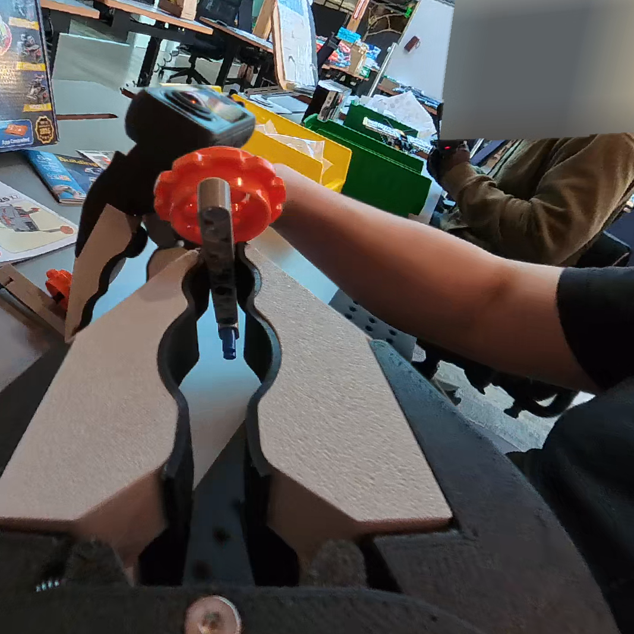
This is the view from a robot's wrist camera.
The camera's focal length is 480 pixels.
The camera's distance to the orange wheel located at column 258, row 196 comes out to five inches.
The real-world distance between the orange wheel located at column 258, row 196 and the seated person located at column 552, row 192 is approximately forty-one inches.
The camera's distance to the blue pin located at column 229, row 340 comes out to six inches.
